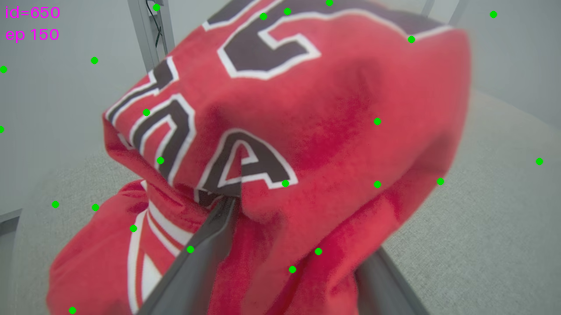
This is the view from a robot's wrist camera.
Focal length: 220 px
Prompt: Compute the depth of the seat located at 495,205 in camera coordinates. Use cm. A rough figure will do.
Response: The range from the camera to the seat located at 495,205 is 22 centimetres.

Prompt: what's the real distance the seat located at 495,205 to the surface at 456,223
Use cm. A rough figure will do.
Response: A string stretched from the seat located at 495,205 to the surface at 456,223 would measure 6 centimetres.

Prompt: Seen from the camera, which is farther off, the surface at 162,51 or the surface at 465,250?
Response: When the surface at 162,51 and the surface at 465,250 are compared by camera distance, the farther is the surface at 162,51.

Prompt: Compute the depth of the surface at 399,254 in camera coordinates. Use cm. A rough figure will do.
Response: The range from the camera to the surface at 399,254 is 17 centimetres.

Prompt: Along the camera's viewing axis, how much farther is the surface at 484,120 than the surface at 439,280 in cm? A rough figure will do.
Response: Compared with the surface at 439,280, the surface at 484,120 is farther from the lens by 19 centimetres.

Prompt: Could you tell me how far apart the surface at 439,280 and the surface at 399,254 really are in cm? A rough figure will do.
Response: A string stretched from the surface at 439,280 to the surface at 399,254 would measure 3 centimetres.

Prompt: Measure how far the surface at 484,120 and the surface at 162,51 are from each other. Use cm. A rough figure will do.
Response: The vector from the surface at 484,120 to the surface at 162,51 has a length of 64 centimetres.

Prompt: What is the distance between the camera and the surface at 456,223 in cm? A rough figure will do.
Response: The distance between the lens and the surface at 456,223 is 20 centimetres.

